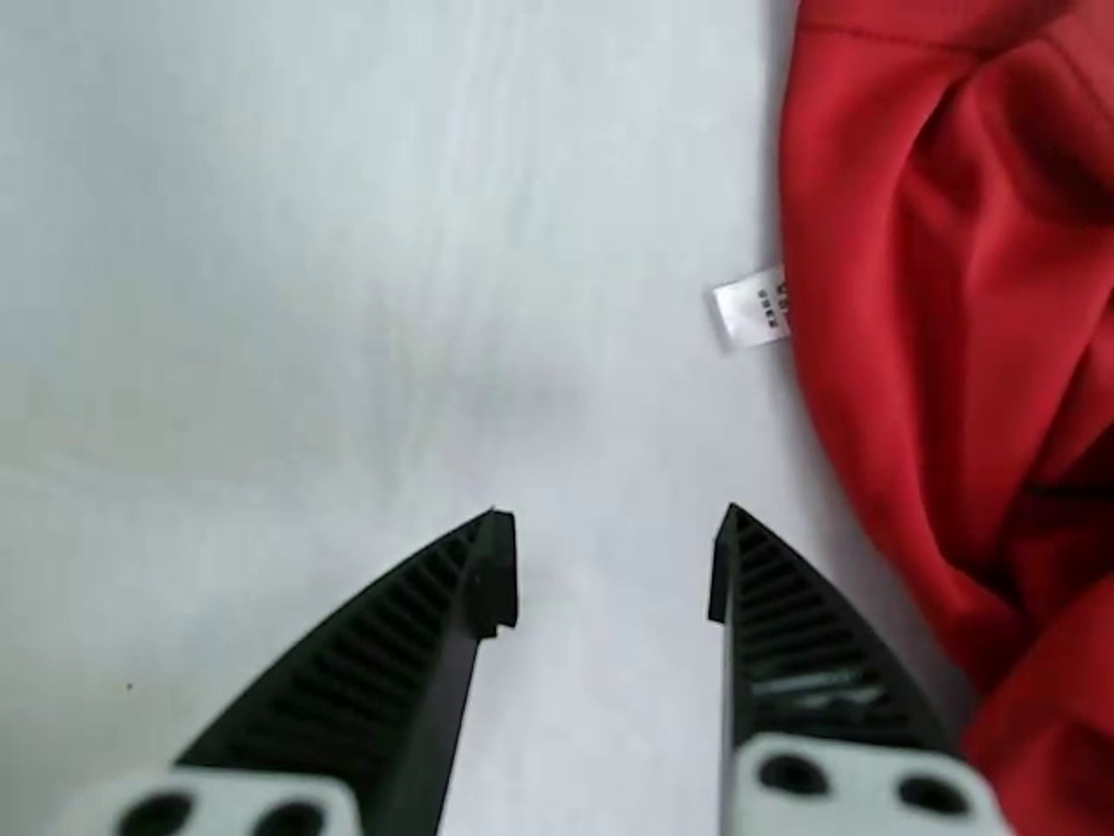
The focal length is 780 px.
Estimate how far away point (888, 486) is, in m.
0.172
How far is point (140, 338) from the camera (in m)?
0.179
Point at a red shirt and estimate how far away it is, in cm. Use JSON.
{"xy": [940, 296], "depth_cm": 17.5}
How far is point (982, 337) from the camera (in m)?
0.171
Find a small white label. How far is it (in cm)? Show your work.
Position in the image: (752, 309)
Edge pixels: (714, 321), (788, 300)
Apparent span = sqrt((788 - 714)**2 + (321 - 300)**2) = 77 px
Real span ~ 1.7 cm
Distance = focal length * real span / apparent span = 780 * 1.7 / 77 = 17.2 cm
